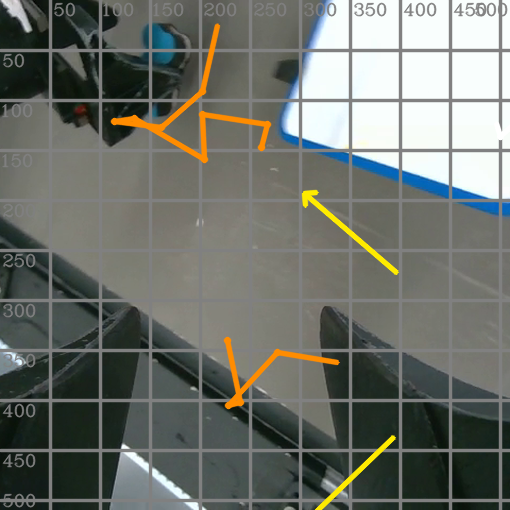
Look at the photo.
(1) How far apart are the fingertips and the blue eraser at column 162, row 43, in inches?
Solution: approximately 10.2 inches
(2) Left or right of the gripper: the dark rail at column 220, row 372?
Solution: left
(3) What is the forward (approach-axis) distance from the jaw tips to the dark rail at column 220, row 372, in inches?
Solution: approximately 4.0 inches
